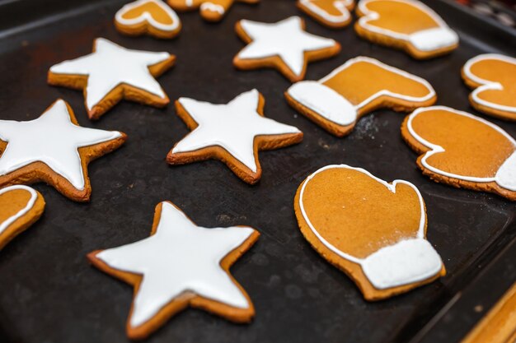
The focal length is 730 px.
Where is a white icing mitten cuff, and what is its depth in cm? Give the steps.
Location: (401, 264)
Edge pixels: (363, 272), (438, 255)
Size in the image = √((438 - 363)² + (272 - 255)²) = 77 px
Real size ≈ 3.3 cm
Distance from the camera = focal length · real size / size in the image = 730 · 3.3 / 77 = 31.3 cm
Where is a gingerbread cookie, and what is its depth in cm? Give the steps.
Location: (180, 271)
Edge pixels: (97, 267), (254, 243)
Size in the image = √((254 - 97)² + (267 - 243)²) = 159 px
Real size ≈ 6.5 cm
Distance from the camera = focal length · real size / size in the image = 730 · 6.5 / 159 = 29.8 cm
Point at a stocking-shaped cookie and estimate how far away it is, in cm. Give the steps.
Location: (358, 93)
Edge pixels: (288, 103), (429, 83)
Size in the image = √((429 - 288)² + (103 - 83)²) = 142 px
Real size ≈ 7.5 cm
Distance from the camera = focal length · real size / size in the image = 730 · 7.5 / 142 = 38.6 cm
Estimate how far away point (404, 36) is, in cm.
43.3
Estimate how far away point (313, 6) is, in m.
0.460
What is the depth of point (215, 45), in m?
0.430
